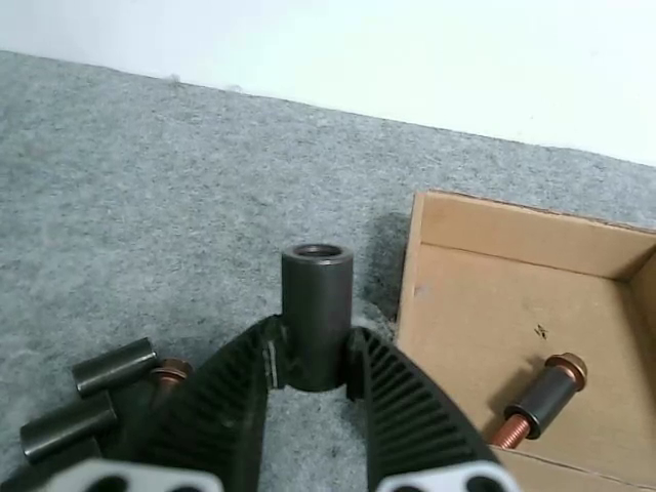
The range from the camera to the dark sleeve at (316, 305) is 0.119 m.
The camera sees the cardboard box at (482, 309) at a depth of 0.273 m.
Taking depth into account, the cardboard box at (482, 309) and the dark sleeve at (316, 305) are 0.180 m apart.
From the lens, pixel (169, 18) is about 0.429 m away.
Pixel (173, 238) lies at roughly 0.295 m from the camera.
Seen from the camera, pixel (161, 378) lies at a depth of 0.209 m.
